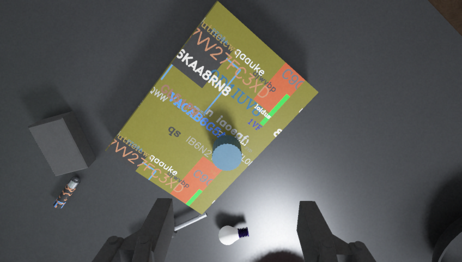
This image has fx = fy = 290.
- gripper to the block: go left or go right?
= left
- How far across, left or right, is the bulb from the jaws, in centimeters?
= left 0.5
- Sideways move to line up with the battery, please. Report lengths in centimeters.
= left 19.2
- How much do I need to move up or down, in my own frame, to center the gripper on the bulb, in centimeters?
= down 12.7
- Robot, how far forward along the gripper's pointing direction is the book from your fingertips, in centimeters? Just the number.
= 11.8
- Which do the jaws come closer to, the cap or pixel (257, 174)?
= cap
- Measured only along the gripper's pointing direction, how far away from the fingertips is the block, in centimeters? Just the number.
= 11.5
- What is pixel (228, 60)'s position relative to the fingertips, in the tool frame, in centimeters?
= left 0.8, up 7.7, forward 11.9
